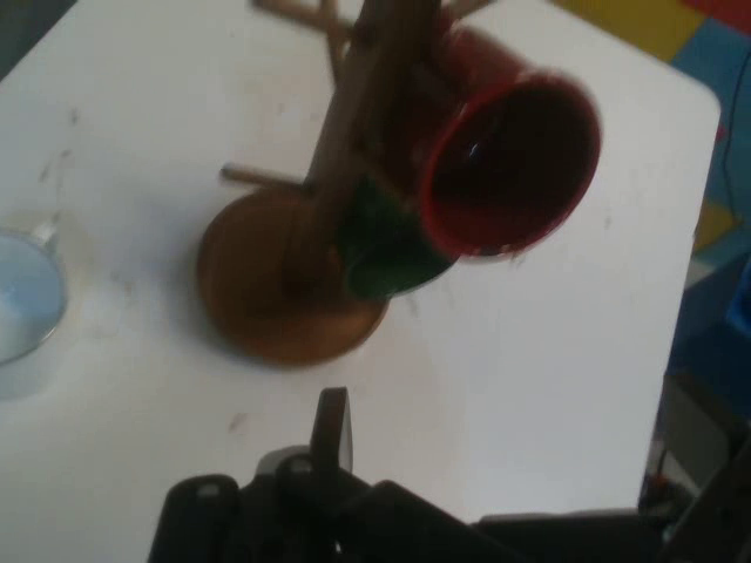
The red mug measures 109 mm across.
